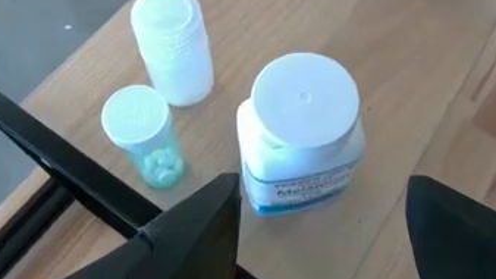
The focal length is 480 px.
Q: Which way would a fan aimed from the small greenish bottle at x=143, y=135 at the large labelled bottle at x=301, y=134 push the air, left or right as seen by the camera?
A: Right.
Q: If the large labelled bottle at x=301, y=134 and the white bottle at x=173, y=44 were packed into a tray keeping their left-to-right order from the photo, which end would the large labelled bottle at x=301, y=134 go in, left or right?
A: Right.
Q: If the gripper's lateral error is its position minus the white bottle at x=173, y=44's, with leftward positive in the camera view, is that error negative or positive?
A: Negative.
Q: Reading the picture downward from its upper edge, which comes last, the white bottle at x=173, y=44 or the large labelled bottle at x=301, y=134?
A: The large labelled bottle.
Q: Which way, left or right, is the wrong direction to pan the camera to centre the small greenish bottle at x=143, y=135?
A: Right.
